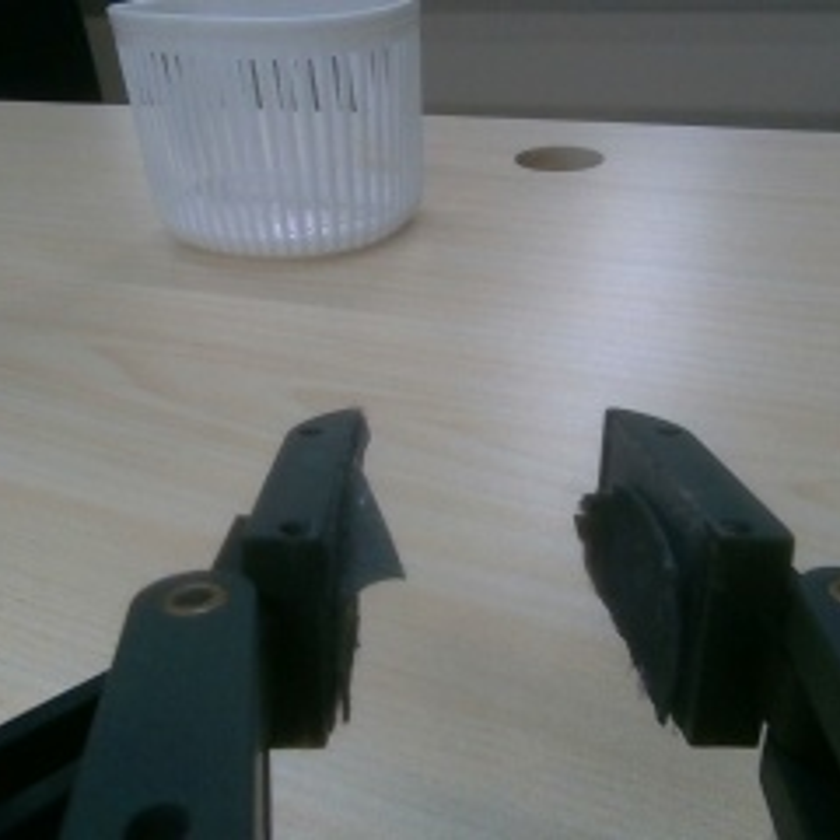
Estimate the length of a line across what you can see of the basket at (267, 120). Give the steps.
Actual size ≈ 11.8 cm
Edges: (138, 129), (421, 129)
Size in pixels = 421 − 138 = 283 px
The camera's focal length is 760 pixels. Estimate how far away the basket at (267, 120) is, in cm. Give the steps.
Depth = focal length × actual size ÷ size in pixels = 760 × 11.8 ÷ 283 = 31.7 cm
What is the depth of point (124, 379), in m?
0.261
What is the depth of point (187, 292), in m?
0.314
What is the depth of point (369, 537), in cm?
8.7
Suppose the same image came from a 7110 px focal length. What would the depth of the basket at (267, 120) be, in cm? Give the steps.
Depth = focal length × actual size ÷ size in pixels = 7110 × 11.8 ÷ 283 = 296.5 cm
